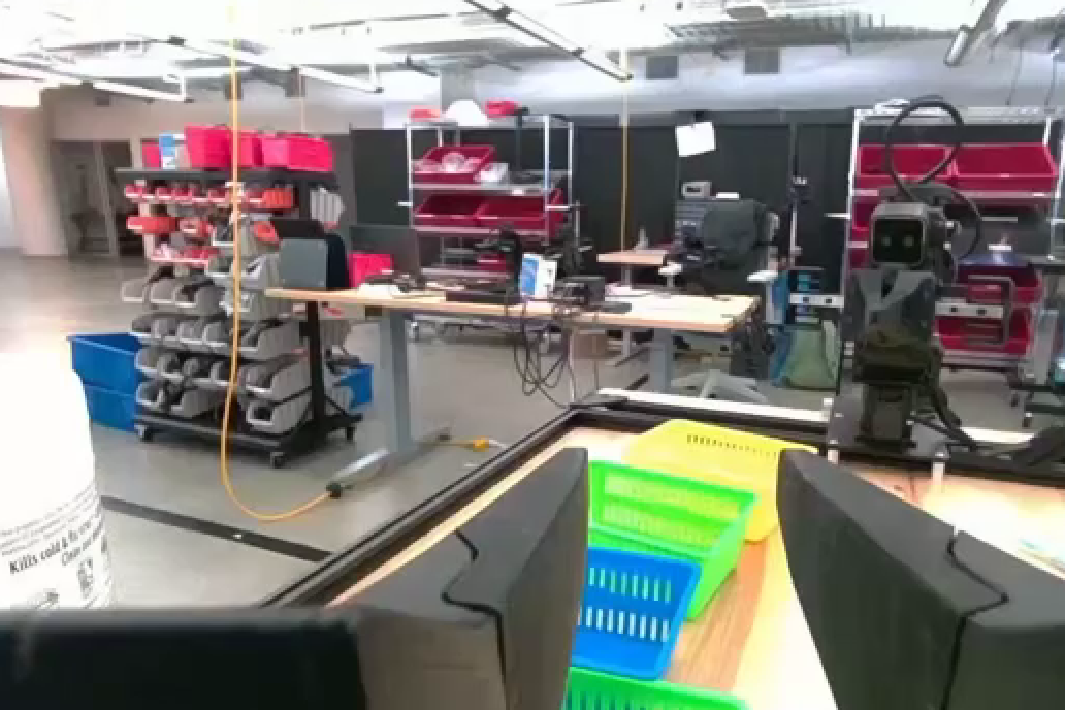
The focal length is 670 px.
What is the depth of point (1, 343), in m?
3.465
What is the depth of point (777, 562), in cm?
51.9
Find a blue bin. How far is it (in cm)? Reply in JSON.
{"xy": [106, 349], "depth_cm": 313.6}
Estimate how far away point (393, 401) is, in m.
2.897
